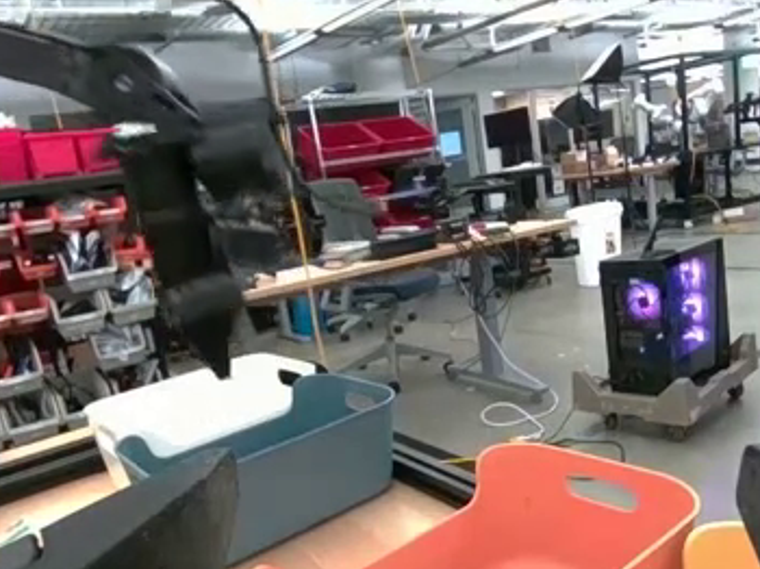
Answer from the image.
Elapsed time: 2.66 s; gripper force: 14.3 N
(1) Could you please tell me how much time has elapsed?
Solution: 2.66 s
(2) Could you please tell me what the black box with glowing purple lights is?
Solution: It is a desktop computer tower.
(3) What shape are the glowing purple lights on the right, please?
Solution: The glowing purple lights are round.
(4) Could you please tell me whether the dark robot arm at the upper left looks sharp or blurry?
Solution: Somewhat blurry
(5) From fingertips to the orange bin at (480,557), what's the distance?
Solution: Something like 34.6 cm.
